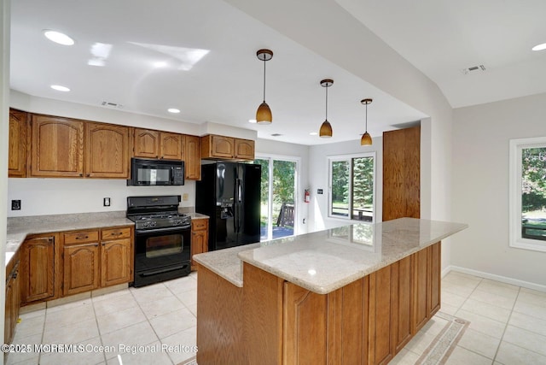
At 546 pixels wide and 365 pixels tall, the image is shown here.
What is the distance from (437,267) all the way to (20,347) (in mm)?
4033

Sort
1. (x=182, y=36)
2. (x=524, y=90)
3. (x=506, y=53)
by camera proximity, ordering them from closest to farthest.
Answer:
(x=182, y=36) < (x=506, y=53) < (x=524, y=90)

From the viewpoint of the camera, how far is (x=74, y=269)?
294 cm

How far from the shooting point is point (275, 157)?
227 inches

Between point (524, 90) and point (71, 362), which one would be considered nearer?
point (71, 362)

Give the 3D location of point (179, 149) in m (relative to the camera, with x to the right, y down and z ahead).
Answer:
(-1.50, -0.53, 3.98)

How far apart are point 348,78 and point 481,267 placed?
3827 millimetres

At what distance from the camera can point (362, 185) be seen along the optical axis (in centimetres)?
545

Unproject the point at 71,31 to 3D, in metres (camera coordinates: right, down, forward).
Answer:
(-1.34, -1.00, 1.64)

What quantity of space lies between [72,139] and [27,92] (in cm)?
62

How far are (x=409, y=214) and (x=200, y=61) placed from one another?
344cm

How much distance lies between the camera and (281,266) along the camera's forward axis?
1187 mm

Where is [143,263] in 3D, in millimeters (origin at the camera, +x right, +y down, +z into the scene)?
(-1771, 1111, 3400)

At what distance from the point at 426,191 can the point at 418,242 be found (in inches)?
82.8

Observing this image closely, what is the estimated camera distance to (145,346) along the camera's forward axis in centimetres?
222

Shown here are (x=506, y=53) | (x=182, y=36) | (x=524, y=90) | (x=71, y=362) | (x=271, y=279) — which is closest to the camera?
(x=271, y=279)

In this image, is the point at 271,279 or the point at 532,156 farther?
the point at 532,156

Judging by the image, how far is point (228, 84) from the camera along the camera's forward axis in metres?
2.47

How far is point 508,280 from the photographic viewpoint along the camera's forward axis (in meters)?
3.66

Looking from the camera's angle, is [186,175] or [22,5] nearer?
[22,5]

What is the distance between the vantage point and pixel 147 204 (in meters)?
3.85

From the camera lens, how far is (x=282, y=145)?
590 cm

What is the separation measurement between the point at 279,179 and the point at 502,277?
424 centimetres
